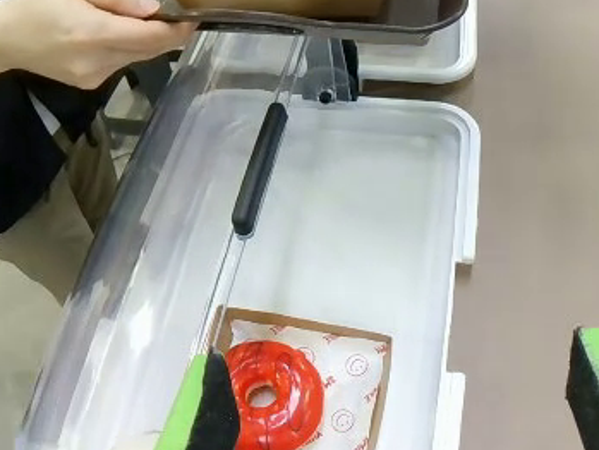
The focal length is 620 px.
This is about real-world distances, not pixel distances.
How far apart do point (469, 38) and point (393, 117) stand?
5.72 inches

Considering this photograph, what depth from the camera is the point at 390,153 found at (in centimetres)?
60.1

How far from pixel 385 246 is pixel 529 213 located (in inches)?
5.52

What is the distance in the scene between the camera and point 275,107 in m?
0.39

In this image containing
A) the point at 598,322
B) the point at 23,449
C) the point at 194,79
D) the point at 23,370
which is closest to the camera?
the point at 23,449

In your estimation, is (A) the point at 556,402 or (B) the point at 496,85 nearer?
(A) the point at 556,402

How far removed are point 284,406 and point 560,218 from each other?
30.3 cm

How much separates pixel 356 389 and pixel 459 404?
8.1 cm

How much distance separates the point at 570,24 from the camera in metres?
0.69

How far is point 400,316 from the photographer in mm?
506

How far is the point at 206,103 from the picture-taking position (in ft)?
2.12

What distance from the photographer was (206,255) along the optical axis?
566mm

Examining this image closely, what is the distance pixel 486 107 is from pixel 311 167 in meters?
0.20

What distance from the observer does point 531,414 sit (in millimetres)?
449

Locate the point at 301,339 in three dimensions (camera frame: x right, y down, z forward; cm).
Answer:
(0.1, 9.1, 48.9)

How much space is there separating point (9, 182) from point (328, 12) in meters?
0.45

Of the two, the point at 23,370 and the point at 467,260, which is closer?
the point at 467,260

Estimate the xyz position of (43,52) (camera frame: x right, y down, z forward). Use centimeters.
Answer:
(-17.0, -11.0, 37.4)

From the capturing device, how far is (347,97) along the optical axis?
611 mm

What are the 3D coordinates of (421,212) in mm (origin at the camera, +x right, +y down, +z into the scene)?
(111, -11, 560)

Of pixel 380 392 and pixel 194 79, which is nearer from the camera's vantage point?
pixel 380 392

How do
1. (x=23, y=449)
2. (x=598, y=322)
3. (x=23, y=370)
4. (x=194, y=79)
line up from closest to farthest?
(x=23, y=449)
(x=598, y=322)
(x=194, y=79)
(x=23, y=370)

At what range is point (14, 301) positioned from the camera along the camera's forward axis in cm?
164.7
